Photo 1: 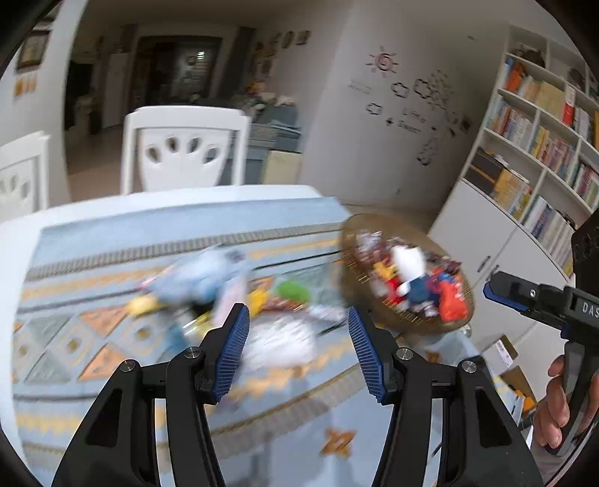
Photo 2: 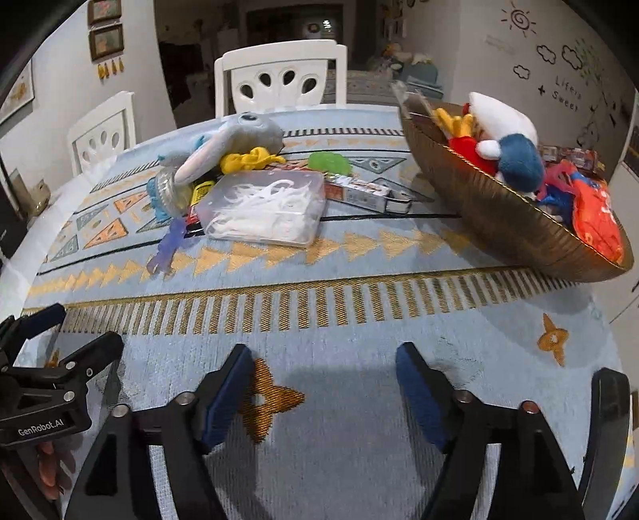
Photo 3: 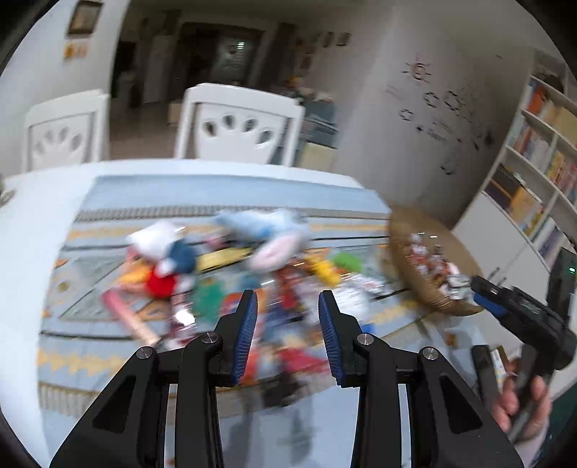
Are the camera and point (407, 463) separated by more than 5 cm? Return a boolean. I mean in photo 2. True
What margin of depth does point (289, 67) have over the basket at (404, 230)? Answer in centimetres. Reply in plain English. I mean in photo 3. The distance from the camera to point (289, 67) exceeds that to the basket at (404, 230) by 287.0 cm.
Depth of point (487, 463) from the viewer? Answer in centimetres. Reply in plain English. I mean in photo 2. From where the picture was taken, point (487, 463) is about 8.0 cm away.
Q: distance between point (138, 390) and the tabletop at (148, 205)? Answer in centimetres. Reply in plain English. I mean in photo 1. A straight line from point (138, 390) to the tabletop at (148, 205) would be 42.5 cm long.
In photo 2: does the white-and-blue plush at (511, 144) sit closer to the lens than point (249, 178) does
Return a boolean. True
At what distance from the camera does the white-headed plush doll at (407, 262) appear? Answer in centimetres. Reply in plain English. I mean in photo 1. Relative to the camera, the white-headed plush doll at (407, 262) sits at a depth of 26.6 cm.
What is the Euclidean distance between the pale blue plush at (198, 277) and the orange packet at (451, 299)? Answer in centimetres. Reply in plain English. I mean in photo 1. The distance separating the pale blue plush at (198, 277) and the orange packet at (451, 299) is roughly 32.7 cm.
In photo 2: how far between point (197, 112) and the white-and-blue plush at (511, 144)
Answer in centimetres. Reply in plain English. The white-and-blue plush at (511, 144) lies at a distance from point (197, 112) of about 399.8 cm.
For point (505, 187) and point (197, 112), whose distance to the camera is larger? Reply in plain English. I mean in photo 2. Comparing how far point (505, 187) and point (197, 112) are from the camera, the farther is point (197, 112).
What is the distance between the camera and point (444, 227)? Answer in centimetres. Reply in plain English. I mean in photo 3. The camera is separated from point (444, 227) by 42.2 cm.
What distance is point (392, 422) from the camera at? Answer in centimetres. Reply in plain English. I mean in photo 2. The z-distance from the camera to point (392, 422) is 10.2 cm.
